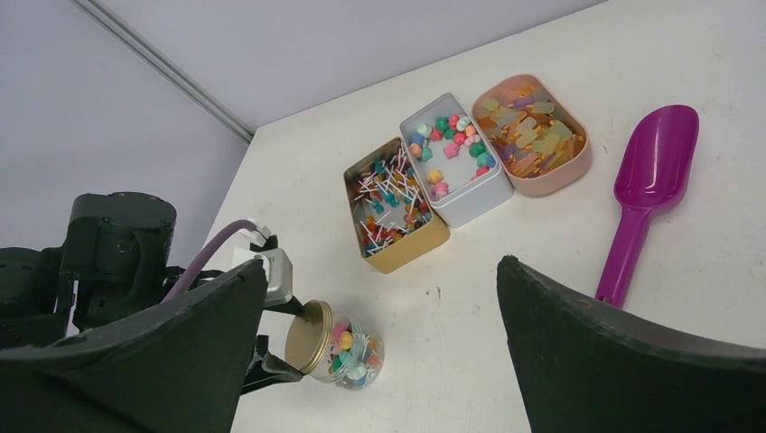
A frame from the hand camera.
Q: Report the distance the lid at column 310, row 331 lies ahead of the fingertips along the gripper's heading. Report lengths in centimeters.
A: Something like 9 centimeters.
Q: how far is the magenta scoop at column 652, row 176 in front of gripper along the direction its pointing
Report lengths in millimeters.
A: It's 189 millimeters.
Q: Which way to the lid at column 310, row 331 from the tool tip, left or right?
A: left
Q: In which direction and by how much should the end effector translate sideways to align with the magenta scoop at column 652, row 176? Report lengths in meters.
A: Roughly 0.27 meters to the right.
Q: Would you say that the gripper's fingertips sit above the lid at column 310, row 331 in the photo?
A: Yes.
